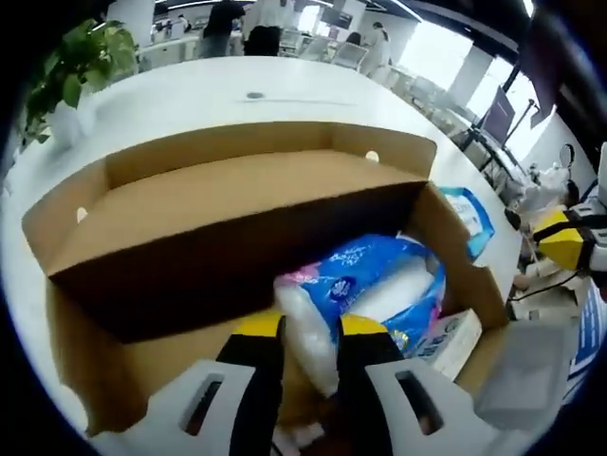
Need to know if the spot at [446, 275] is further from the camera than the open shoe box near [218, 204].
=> yes
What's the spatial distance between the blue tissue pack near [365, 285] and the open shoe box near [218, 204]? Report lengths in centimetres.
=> 10.0 centimetres
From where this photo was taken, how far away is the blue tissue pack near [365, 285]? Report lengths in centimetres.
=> 12.3 centimetres
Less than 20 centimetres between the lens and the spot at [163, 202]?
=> yes
